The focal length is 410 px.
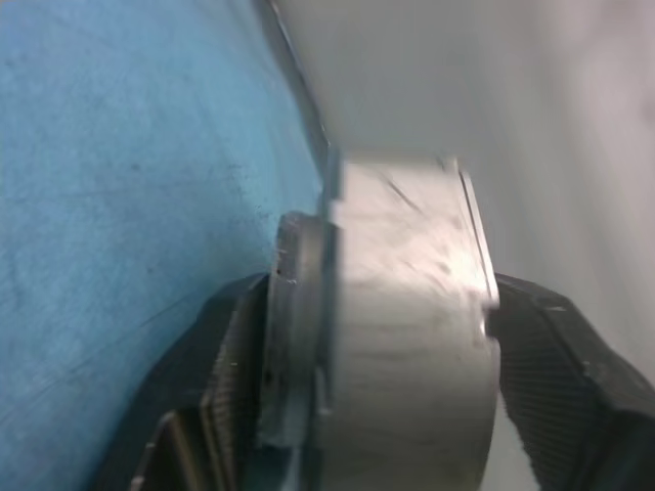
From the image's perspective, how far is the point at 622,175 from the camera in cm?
39.4

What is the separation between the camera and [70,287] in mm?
68

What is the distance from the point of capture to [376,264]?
75mm

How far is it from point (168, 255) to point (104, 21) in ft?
0.24

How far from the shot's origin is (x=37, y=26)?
8.6cm

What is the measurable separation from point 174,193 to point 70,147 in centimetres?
3.3

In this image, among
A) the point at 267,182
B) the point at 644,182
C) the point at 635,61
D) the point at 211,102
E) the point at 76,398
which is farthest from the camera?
the point at 644,182

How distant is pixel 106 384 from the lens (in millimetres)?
67

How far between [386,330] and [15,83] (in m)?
0.08

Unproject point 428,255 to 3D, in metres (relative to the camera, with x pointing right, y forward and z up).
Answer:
(0.020, 0.078, -0.001)

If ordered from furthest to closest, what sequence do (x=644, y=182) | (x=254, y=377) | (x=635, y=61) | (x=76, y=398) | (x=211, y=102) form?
(x=644, y=182)
(x=635, y=61)
(x=211, y=102)
(x=254, y=377)
(x=76, y=398)

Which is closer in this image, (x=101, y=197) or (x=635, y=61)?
(x=101, y=197)

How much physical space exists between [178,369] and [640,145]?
18.06 inches

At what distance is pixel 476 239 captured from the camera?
0.273 feet

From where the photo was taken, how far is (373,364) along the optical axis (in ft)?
0.23

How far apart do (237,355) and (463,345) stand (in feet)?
0.14

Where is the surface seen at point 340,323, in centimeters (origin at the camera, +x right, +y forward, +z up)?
(0.2, 7.0, -1.3)

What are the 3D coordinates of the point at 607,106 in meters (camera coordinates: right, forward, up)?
(0.267, 0.378, 0.135)

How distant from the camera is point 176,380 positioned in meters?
0.07

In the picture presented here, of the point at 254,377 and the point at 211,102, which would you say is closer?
the point at 254,377

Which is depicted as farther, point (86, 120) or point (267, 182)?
point (267, 182)

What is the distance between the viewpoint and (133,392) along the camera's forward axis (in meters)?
0.07
